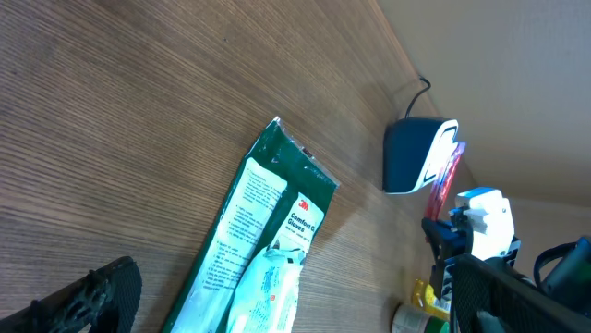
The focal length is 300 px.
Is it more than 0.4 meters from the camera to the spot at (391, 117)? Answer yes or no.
yes
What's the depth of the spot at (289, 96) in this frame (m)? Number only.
0.310
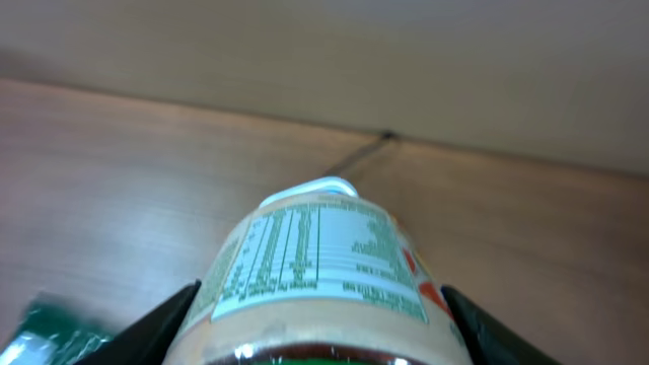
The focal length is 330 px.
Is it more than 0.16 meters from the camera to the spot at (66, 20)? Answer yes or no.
yes
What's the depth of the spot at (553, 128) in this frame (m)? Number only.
0.307
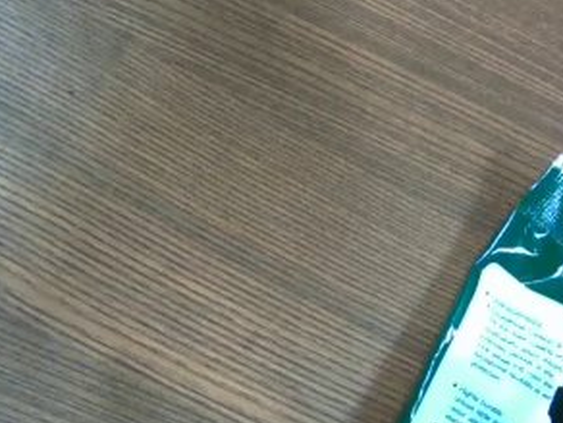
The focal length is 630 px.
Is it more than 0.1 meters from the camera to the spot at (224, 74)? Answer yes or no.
yes
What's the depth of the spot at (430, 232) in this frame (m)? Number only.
0.234
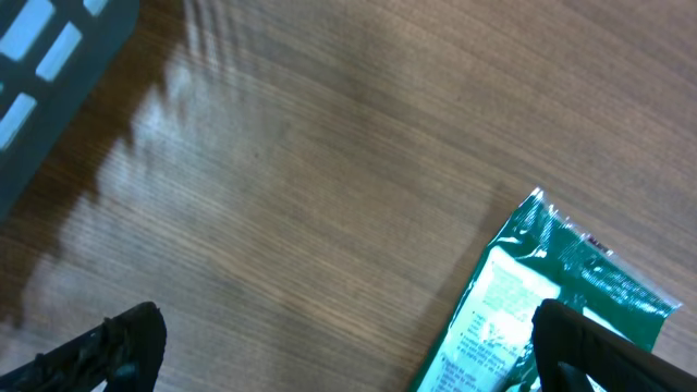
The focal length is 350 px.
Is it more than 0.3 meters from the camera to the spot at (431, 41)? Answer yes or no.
no
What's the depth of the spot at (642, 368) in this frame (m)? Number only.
0.064
